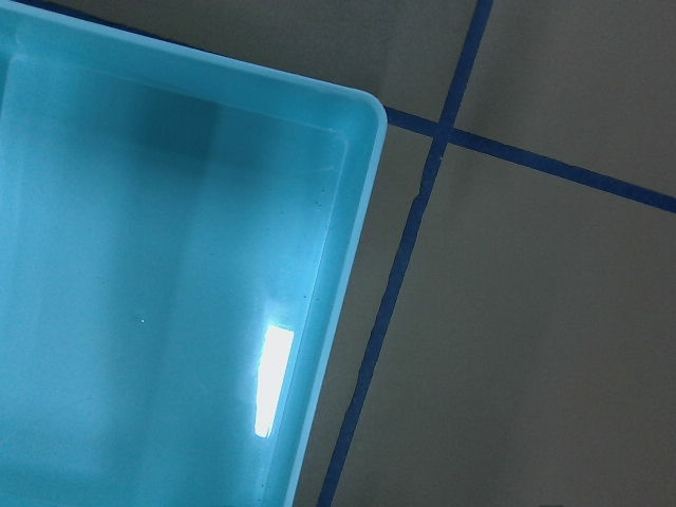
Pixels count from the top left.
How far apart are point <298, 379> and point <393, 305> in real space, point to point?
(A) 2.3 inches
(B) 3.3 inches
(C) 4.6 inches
B
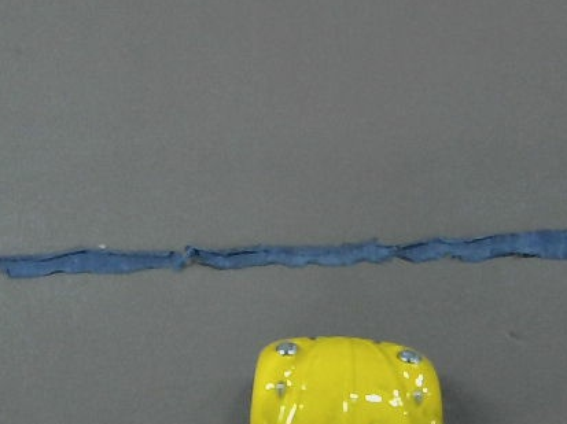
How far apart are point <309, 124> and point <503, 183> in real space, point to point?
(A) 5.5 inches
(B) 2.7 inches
B
